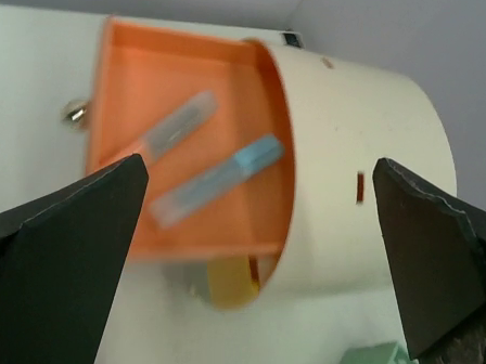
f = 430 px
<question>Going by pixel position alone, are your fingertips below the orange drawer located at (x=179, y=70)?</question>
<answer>Yes.</answer>
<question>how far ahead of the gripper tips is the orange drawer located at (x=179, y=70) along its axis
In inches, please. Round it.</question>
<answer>Close to 7in.</answer>
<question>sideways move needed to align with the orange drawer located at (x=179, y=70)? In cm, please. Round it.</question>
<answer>It comes to 8cm to the left.</answer>
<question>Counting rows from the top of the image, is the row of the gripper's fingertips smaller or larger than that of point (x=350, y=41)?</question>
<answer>The row number is larger for the gripper's fingertips.</answer>
